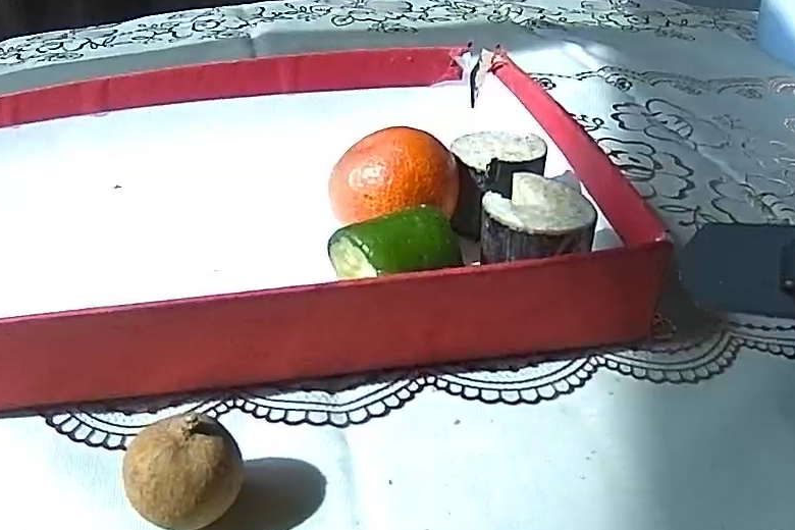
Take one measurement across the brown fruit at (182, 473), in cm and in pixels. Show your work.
Real size ≈ 2.6 cm
Opposite edges: (125, 493), (239, 455)
Size in pixels = sqrt((239 - 125)^2 + (493 - 455)^2) = 120 px
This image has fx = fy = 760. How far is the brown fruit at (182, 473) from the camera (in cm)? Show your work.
Depth = focal length * real size / size in pixels = 760 * 2.6 / 120 = 16.5 cm
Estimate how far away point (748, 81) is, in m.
0.428
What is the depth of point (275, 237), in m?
0.269
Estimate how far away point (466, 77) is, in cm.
34.2
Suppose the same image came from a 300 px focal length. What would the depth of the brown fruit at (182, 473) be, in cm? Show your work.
Depth = focal length * real size / size in pixels = 300 * 2.6 / 120 = 6.5 cm
